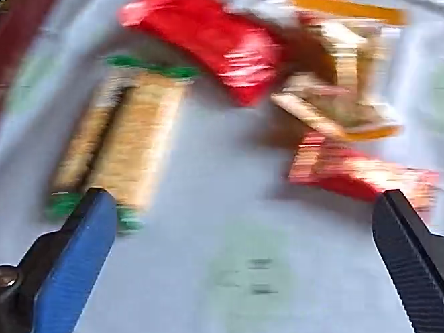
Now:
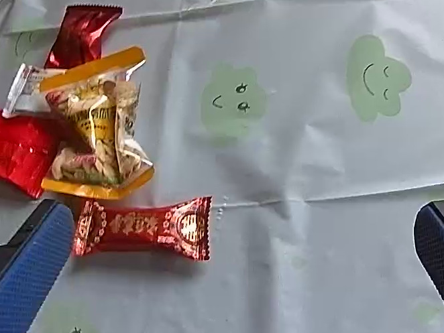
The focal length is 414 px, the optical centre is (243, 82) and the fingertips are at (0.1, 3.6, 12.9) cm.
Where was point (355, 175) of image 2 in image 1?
out of view
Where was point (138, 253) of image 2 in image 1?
[351, 200]
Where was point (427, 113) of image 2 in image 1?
out of view
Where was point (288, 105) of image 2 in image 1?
out of view
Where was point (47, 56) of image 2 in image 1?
out of view
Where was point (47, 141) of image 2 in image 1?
[277, 56]
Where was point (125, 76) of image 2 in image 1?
[380, 31]
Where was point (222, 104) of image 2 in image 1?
out of view
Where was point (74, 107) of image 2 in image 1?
[326, 37]
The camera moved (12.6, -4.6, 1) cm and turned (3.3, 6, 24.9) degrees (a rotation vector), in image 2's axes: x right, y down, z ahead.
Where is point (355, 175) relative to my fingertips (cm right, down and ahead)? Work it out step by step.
Match in image 1: out of view, so can't triangulate
Estimated depth ≈ 22.9 cm
Right of the camera ≈ 6.5 cm
Down from the camera ≈ 5.3 cm
From the fingertips = (right, down, depth) - fingertips = (6.5, 5.3, 22.9) - (0.1, 3.6, 12.9) = (6.4, 1.7, 10.0) cm
If I closed now, would that point be between the fingertips? no
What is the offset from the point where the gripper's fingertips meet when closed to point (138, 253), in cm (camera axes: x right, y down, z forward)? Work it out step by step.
Match in image 1: (351, 200)
Lens distortion: too large to triangulate
Estimated depth ≈ 22.0 cm
Right of the camera ≈ -6.1 cm
Down from the camera ≈ 9.9 cm
From the fingertips = (right, down, depth) - fingertips = (-6.1, 9.9, 22.0) - (0.1, 3.6, 12.9) = (-6.2, 6.3, 9.1) cm
If I closed now, would that point be between the fingertips? no
